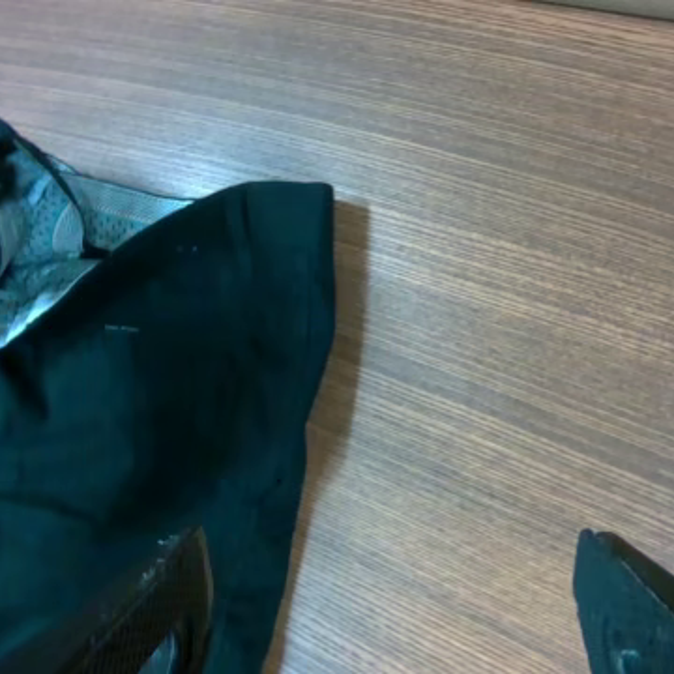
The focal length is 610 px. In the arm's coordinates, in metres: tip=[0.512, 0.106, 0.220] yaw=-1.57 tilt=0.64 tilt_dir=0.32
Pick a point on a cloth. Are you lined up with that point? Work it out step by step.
Cloth: at (23, 457)
Where the gripper would land if lowered vertically: (508, 477)
Error right in the picture ≈ -0.299 m
Error up in the picture ≈ 0.005 m
Picture right, in the arm's axes = (cos(yaw), sin(yaw)) = (cos(-1.57), sin(-1.57)) = (0.001, -1.000)
Picture up, in the arm's axes = (-sin(yaw), cos(yaw)) = (1.000, 0.001)
Move = error right × picture right + error up × picture up = -0.299 × (0.001, -1.000) + 0.005 × (1.000, 0.001) = (0.005, 0.299) m
Goal = tip + move = (0.512, 0.106) + (0.005, 0.299) = (0.517, 0.405) m
Length of the move = √(0.005² + 0.299²) = 0.299 m
Lined up (within 0.02 m)? 0.299 ≥ 0.02, so no
